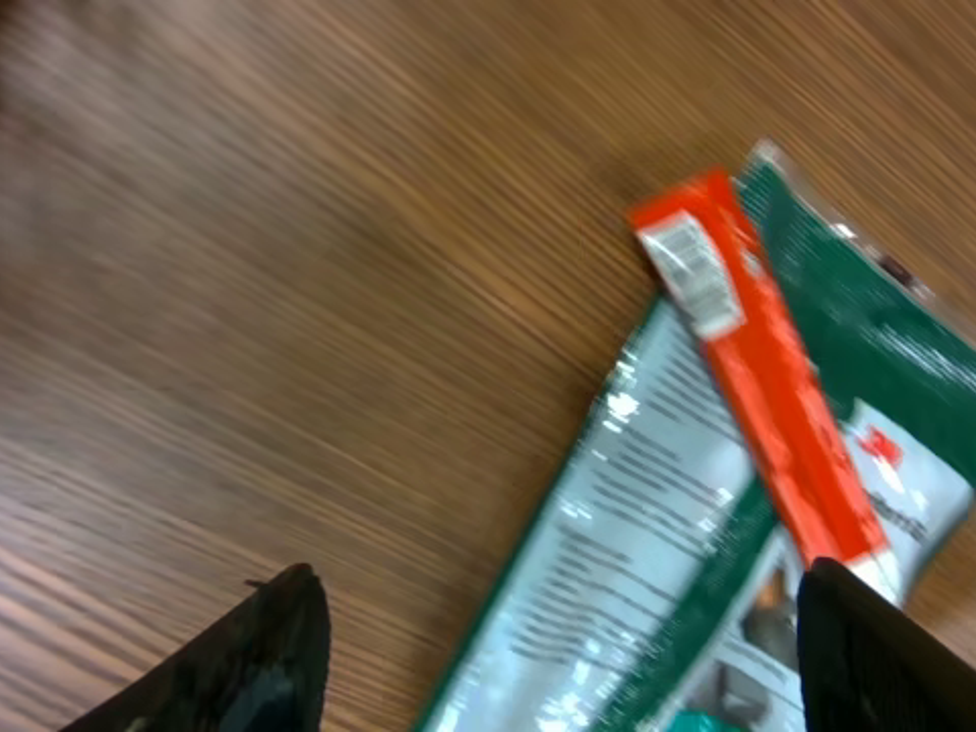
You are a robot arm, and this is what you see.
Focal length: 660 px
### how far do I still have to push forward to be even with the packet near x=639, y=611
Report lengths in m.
roughly 0.074 meters

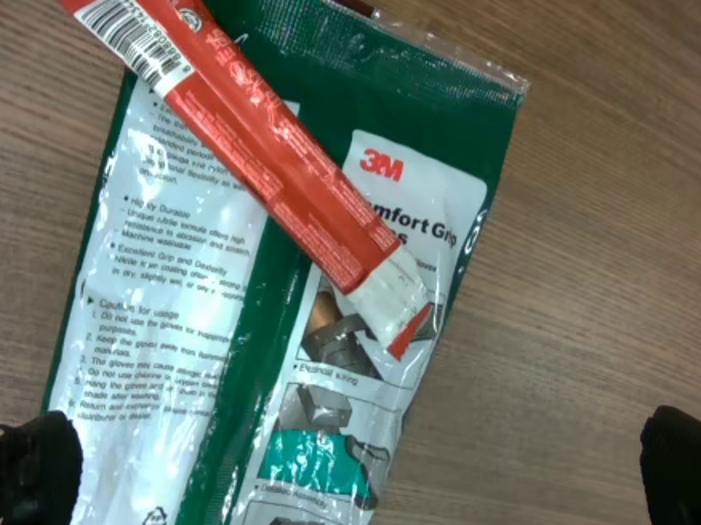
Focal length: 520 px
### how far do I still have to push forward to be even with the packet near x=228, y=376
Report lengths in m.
roughly 0.072 meters

